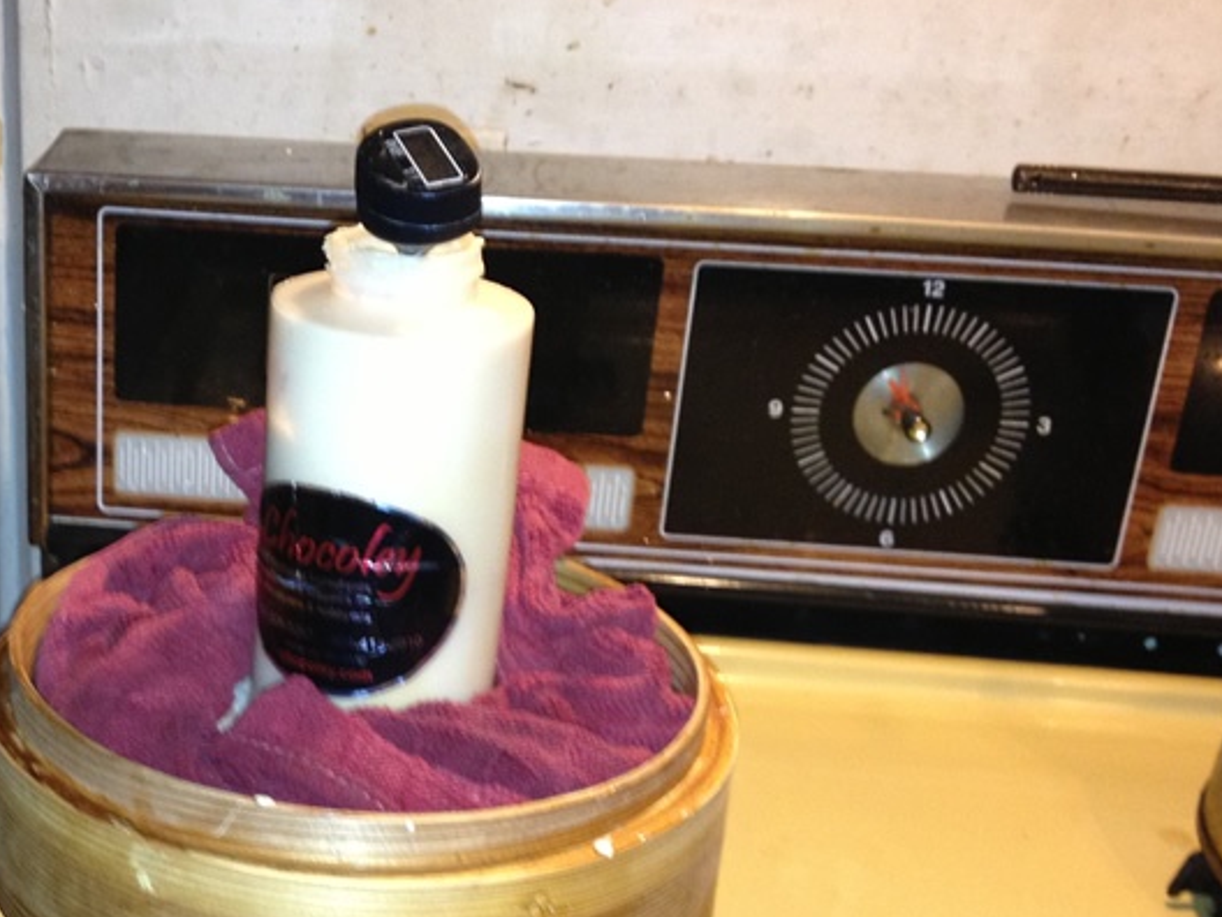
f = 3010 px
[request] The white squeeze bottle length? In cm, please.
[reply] Roughly 16.7 centimetres.
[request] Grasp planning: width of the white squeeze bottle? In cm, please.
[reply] 7.1 centimetres wide.
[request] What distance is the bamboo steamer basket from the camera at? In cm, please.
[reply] Roughly 81.8 centimetres.
